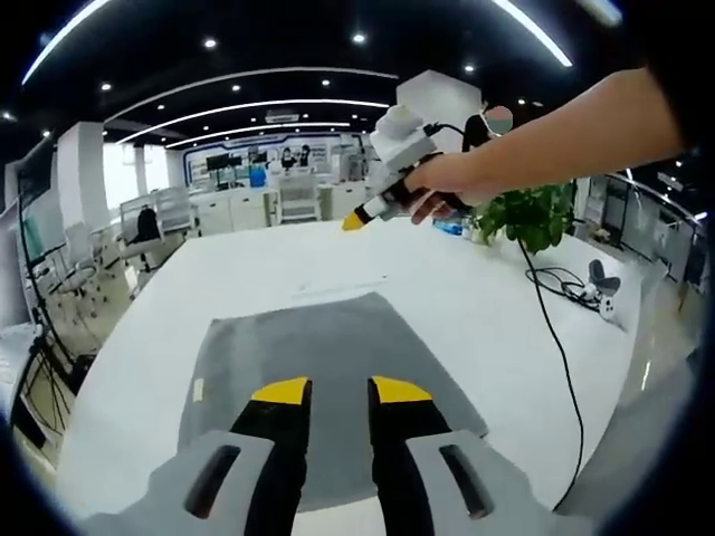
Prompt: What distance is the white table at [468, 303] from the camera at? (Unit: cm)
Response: 47.4 centimetres.

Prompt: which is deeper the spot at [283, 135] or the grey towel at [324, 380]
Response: The spot at [283, 135].

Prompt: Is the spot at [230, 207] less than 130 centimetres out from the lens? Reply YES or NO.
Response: NO.

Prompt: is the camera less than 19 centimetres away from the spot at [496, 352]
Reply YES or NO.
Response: NO.

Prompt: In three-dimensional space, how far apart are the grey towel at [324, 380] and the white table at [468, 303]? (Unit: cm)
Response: 35.2 centimetres.

